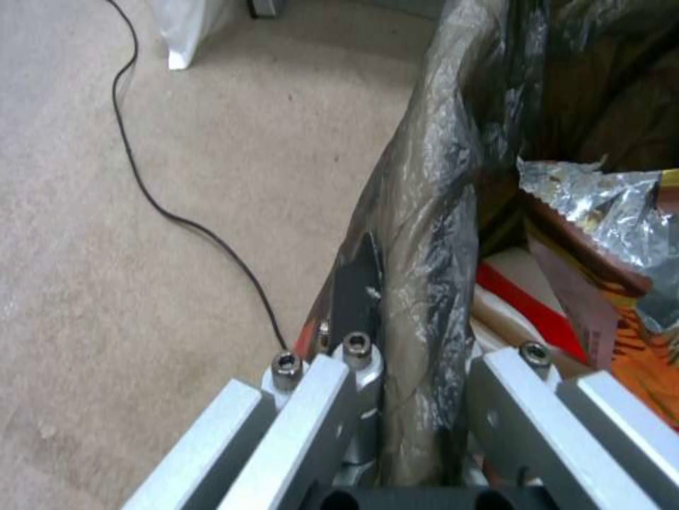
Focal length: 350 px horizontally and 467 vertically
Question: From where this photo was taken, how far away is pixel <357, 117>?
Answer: 66.7 cm

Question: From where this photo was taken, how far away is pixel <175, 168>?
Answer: 65.6 cm

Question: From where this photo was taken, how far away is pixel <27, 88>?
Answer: 78.9 cm

